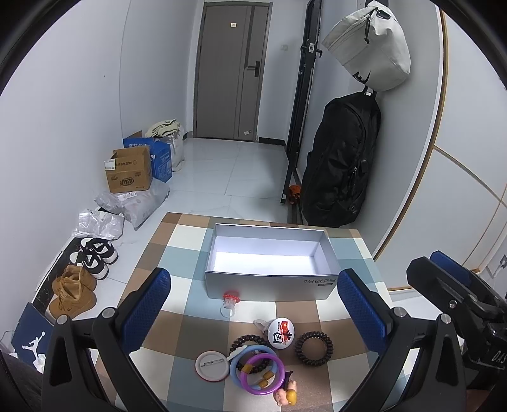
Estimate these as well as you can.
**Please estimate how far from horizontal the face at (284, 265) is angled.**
About 1°.

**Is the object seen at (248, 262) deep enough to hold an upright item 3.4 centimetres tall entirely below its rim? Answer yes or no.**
Yes.

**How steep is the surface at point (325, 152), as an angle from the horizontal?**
About 81°.

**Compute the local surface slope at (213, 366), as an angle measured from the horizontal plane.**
About 2°.

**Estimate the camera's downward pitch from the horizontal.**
About 33°.

